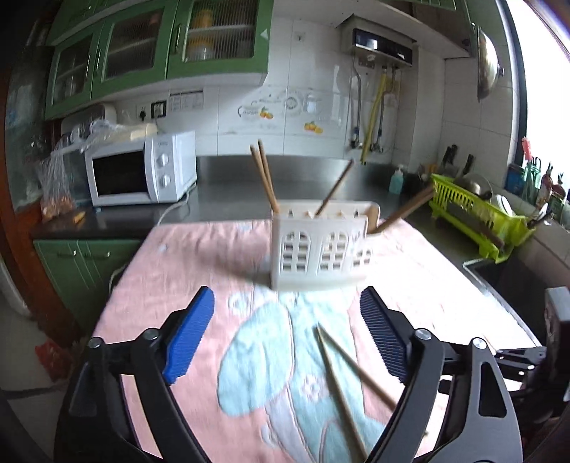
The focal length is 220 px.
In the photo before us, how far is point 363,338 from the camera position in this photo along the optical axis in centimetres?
28.9

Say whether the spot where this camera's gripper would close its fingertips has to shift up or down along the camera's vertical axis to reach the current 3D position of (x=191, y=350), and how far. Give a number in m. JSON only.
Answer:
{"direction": "down", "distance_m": 0.017}

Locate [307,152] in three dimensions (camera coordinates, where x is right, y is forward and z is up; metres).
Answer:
(0.106, 1.084, 0.401)

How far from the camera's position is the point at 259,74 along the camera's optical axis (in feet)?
2.093

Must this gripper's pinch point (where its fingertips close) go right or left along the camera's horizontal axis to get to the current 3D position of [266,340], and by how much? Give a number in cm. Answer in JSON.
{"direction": "left", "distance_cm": 2.9}

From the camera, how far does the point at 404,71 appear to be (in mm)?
860

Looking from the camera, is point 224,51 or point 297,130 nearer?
point 224,51

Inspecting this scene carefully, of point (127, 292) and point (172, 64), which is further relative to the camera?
point (172, 64)

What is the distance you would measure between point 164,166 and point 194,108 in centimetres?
43.0

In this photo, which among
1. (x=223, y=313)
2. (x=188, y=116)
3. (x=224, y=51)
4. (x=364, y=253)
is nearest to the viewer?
(x=223, y=313)

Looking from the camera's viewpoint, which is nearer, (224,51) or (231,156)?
(224,51)

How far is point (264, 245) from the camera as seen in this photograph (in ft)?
1.645

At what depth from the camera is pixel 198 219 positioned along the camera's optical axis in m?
0.614

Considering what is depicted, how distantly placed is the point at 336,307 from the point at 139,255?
433mm

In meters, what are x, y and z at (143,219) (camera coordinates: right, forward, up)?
(-0.476, 0.613, 0.035)

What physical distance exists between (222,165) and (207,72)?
0.506 m

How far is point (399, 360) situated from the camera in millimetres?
63

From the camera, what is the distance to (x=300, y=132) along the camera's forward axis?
102.8 centimetres

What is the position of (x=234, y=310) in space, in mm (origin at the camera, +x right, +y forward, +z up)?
(-83, 325, -126)

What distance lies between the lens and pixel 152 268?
0.389 metres

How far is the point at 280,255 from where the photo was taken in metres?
0.340

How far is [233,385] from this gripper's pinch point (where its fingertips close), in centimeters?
18.6

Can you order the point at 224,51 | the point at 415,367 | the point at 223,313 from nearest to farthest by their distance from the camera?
the point at 415,367 → the point at 223,313 → the point at 224,51

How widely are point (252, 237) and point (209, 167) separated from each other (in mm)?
656

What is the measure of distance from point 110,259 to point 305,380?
741mm

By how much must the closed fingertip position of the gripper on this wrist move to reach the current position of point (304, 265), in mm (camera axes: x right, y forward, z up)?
(27, 221, -22)

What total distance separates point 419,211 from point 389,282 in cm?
62.1
